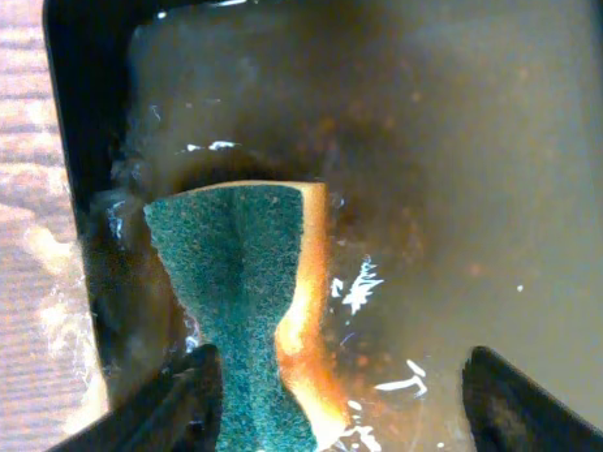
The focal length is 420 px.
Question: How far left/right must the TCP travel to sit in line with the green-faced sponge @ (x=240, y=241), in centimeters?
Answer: Left by 3.0 cm.

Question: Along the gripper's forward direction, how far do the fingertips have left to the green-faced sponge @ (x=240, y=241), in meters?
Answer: Approximately 0.038 m.

